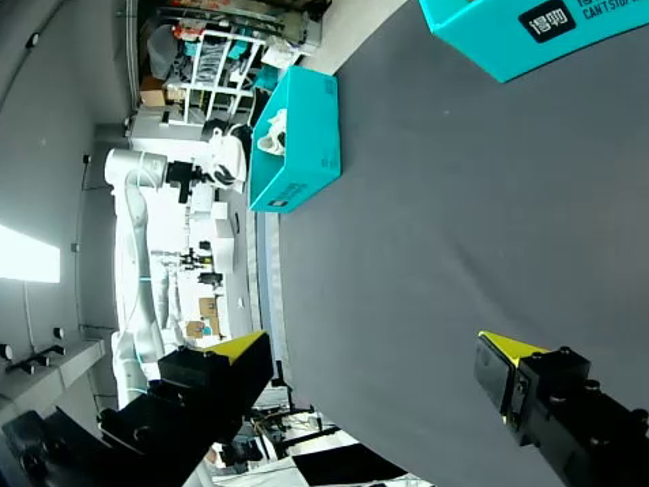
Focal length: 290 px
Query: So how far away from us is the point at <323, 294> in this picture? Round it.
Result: That's 74 cm.
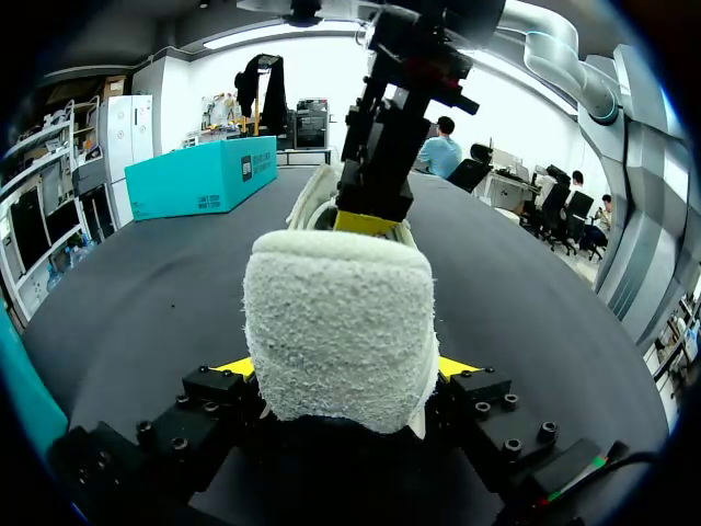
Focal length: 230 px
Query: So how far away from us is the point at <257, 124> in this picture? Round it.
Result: That's 198 cm.
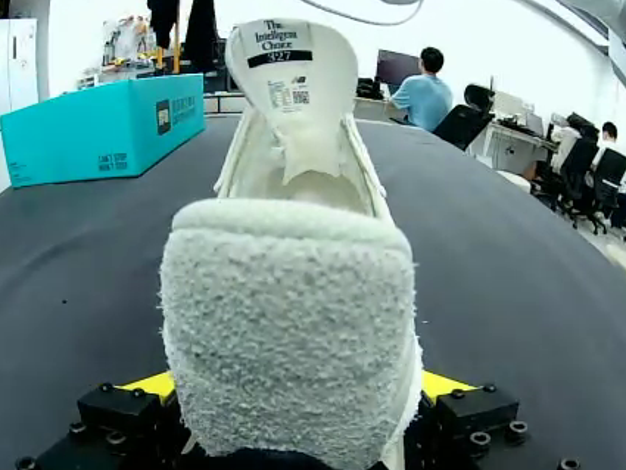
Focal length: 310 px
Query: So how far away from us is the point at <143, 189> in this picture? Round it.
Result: That's 35 cm.
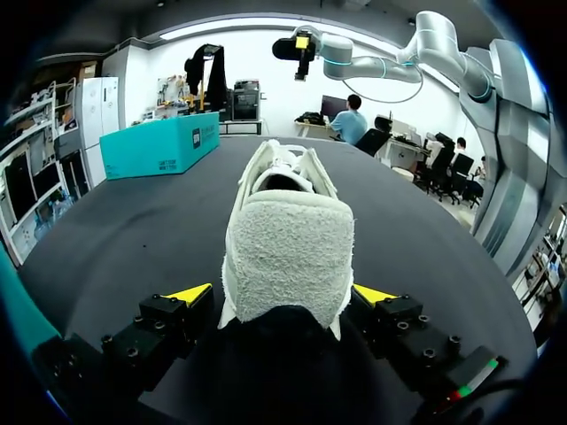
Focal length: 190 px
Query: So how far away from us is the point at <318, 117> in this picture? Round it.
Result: That's 246 cm.
